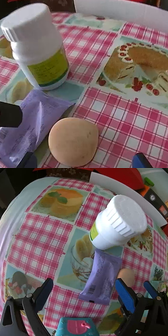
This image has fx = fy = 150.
Along the camera's viewing axis, the surface at column 8, row 74 is 22.4 centimeters out.
The distance between the lens and the white board at column 151, row 15 is 28.5 centimeters.
The depth of the surface at column 113, row 74 minus the depth of the tan bun-shaped soft ball at column 73, row 142 comes out to 6.8 centimeters.
From the lens, the surface at column 101, row 133 is about 14.9 centimeters away.
The photo places the surface at column 69, row 138 at a depth of 13.1 centimeters.
Relative to the camera, the surface at column 162, row 4 sits at a depth of 25.4 centimeters.
The distance between the lens and the surface at column 9, row 99 is 19.3 centimeters.
